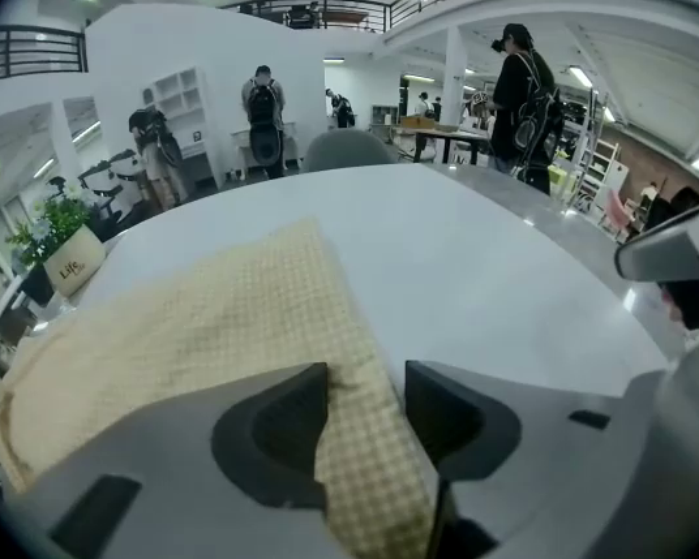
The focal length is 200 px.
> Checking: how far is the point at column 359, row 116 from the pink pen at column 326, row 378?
This image doesn't seem to have a pink pen in it.
